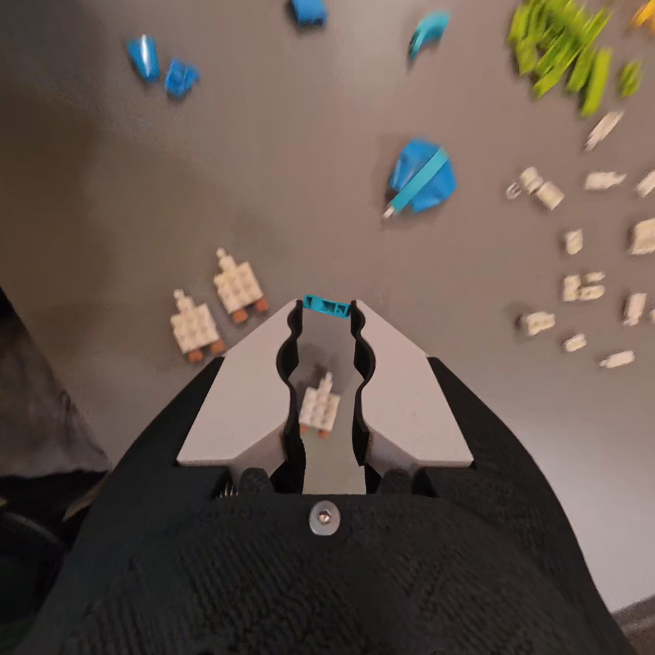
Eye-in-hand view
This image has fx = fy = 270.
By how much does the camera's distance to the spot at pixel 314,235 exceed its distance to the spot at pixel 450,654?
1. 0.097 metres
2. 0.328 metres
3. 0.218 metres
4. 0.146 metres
4
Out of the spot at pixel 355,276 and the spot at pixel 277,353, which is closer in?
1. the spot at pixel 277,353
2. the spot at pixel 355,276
1
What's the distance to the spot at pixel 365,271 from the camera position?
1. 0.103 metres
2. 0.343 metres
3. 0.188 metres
3
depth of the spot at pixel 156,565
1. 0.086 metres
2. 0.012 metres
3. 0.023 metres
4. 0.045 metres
4
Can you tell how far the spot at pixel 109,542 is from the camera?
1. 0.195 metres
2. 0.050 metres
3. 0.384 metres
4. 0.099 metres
2
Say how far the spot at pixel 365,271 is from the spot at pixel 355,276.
0.007 metres
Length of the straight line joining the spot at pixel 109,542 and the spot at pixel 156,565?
0.014 metres
